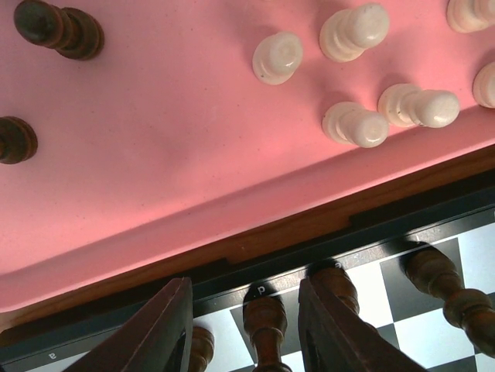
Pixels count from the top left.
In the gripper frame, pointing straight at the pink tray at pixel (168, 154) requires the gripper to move up.
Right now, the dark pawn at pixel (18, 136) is 98 mm from the gripper tips.
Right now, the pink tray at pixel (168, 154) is 60 mm from the gripper tips.
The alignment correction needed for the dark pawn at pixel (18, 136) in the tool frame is 82 mm left and 43 mm up.
